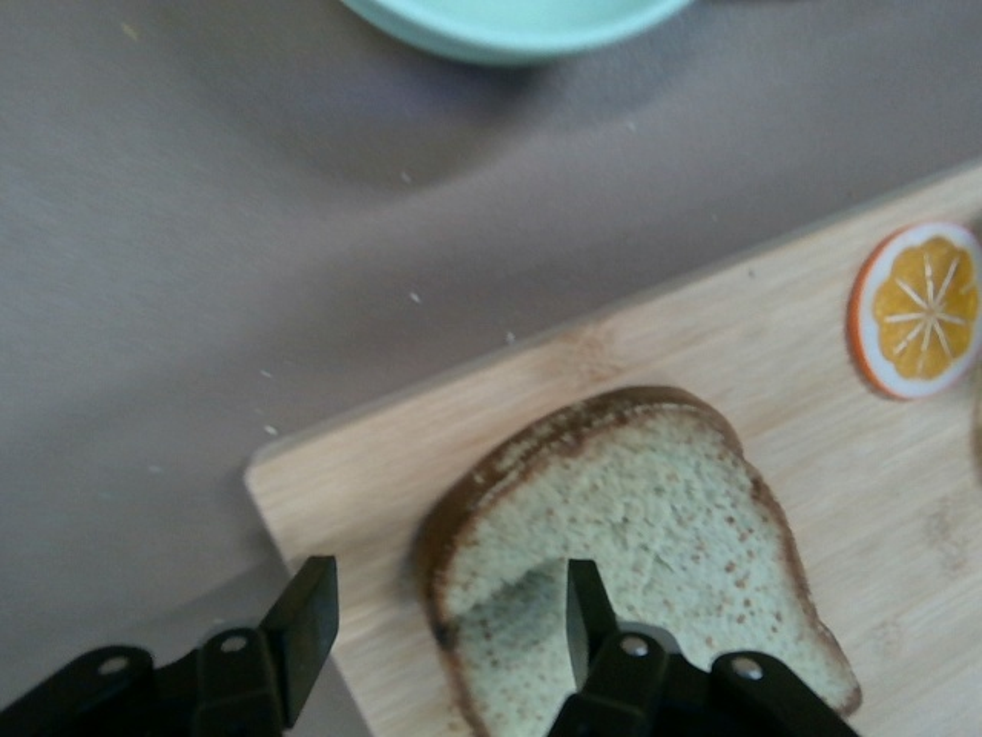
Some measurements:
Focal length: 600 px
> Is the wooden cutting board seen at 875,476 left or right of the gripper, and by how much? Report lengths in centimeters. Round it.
The off-center distance of the wooden cutting board seen at 875,476 from the gripper centerline is 14 cm right.
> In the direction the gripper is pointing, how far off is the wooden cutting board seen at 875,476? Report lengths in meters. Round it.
To be level with the wooden cutting board seen at 875,476, the gripper must still advance 0.04 m.
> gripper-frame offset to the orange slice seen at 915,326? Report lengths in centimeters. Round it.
The hand-frame displacement from the fingertips to the orange slice seen at 915,326 is 15 cm right, 7 cm up and 4 cm forward.
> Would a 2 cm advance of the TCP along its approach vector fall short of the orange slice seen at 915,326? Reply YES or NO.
YES
